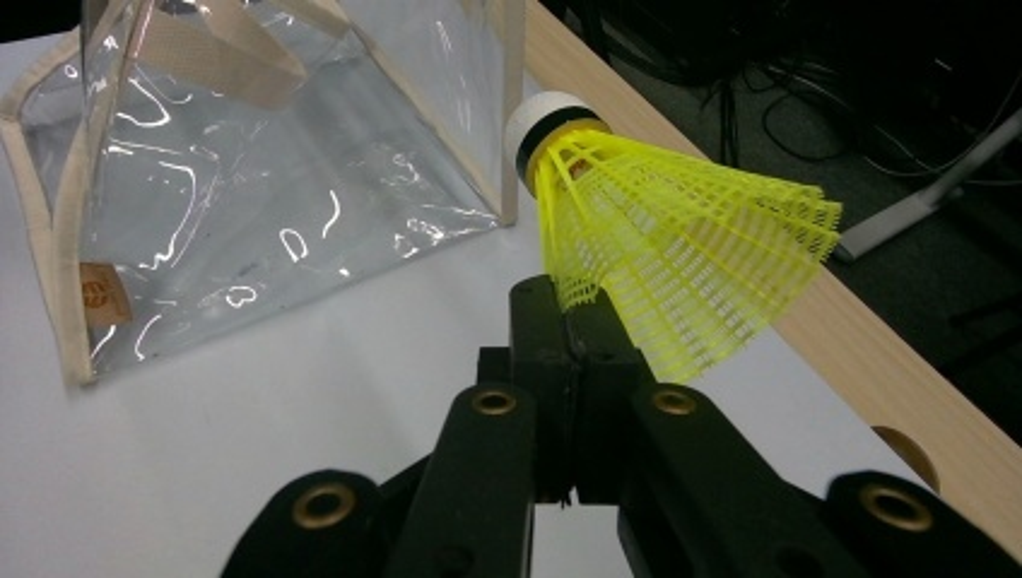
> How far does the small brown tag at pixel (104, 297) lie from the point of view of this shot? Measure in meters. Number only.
0.252
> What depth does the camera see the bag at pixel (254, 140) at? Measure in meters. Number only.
0.350
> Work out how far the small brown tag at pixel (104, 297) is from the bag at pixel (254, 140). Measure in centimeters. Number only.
14.5
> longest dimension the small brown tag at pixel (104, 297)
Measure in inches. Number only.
1.2
